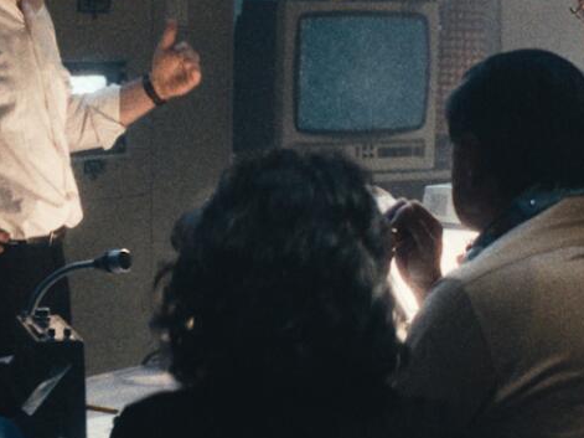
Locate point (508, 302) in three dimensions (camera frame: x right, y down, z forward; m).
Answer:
(0.22, 0.09, 1.67)

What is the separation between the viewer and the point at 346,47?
15.4 feet

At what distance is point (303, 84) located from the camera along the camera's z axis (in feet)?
15.1

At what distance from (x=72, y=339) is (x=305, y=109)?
256 cm

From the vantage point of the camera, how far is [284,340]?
4.39 ft

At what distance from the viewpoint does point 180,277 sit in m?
1.40

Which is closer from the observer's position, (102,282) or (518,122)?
(518,122)

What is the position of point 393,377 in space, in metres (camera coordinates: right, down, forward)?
(0.11, 0.17, 1.72)

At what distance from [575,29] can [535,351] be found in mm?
3560

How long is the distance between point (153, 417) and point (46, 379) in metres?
0.81

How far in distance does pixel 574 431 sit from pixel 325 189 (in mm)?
450

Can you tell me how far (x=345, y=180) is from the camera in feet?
4.77

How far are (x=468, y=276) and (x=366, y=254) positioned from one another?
304 millimetres

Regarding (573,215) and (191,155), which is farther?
(191,155)

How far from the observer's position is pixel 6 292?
2.86m

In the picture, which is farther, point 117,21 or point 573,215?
point 117,21

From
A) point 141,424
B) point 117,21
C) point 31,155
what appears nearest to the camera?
point 141,424

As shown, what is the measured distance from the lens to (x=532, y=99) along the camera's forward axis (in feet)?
5.82

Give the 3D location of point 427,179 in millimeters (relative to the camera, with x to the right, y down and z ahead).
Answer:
(420, -123, 4989)

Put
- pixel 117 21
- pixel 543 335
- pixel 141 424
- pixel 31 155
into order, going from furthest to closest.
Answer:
pixel 117 21 > pixel 31 155 > pixel 543 335 > pixel 141 424

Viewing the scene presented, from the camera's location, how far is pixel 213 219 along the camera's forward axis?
1.40 meters

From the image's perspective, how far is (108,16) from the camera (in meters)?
4.23

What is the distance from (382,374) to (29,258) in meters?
1.62
